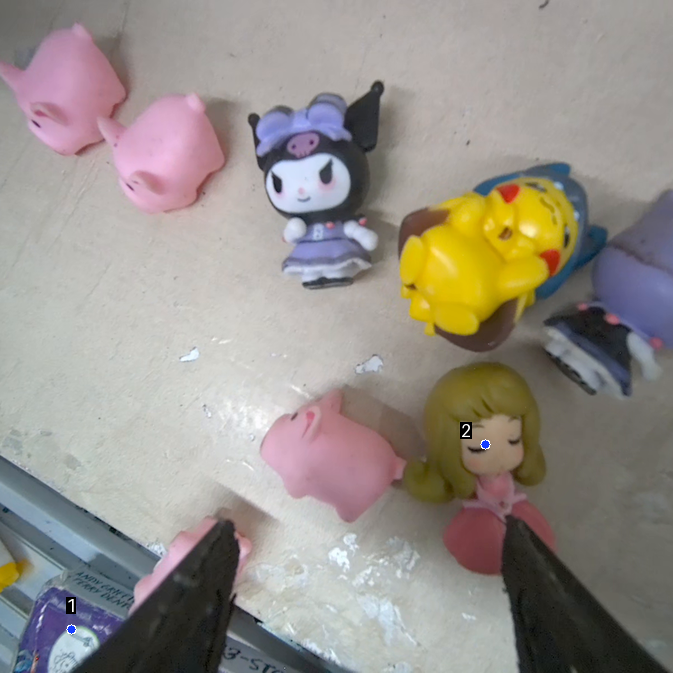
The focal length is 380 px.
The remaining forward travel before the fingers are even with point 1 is 2.5 cm.
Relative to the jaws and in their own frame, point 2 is 3.4 cm to the right, 1.1 cm up and 2.2 cm forward.
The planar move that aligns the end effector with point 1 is 11.9 cm to the left and 8.1 cm down.
